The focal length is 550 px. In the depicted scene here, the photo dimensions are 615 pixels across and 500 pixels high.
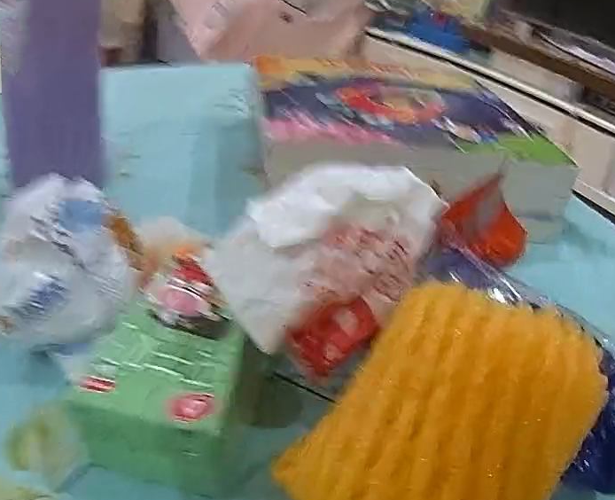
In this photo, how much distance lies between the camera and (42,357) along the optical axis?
0.202 m

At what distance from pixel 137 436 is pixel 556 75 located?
1589 mm

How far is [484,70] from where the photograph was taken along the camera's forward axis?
159.4 centimetres

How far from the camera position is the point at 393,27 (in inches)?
79.23

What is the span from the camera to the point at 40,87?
27.8 centimetres

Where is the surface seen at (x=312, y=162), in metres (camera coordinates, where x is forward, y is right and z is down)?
(0.264, 0.001, -0.042)

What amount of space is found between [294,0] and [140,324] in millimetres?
1871

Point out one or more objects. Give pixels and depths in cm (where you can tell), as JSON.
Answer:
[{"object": "crumpled white bag", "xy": [325, 243]}, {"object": "green carton", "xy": [166, 402], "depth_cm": 14.5}]

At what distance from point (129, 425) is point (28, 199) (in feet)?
0.360

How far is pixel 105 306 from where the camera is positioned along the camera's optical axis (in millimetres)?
191

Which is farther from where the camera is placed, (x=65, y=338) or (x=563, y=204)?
(x=563, y=204)

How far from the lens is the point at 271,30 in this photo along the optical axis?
1842 millimetres

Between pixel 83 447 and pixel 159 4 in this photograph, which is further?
pixel 159 4

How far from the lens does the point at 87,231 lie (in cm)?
19.5

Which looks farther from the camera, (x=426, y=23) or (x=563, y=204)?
(x=426, y=23)

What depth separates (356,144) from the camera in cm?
26.4

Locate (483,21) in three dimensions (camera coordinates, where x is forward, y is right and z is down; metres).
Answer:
(1.758, 0.549, -0.817)

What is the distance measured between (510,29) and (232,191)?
5.463ft
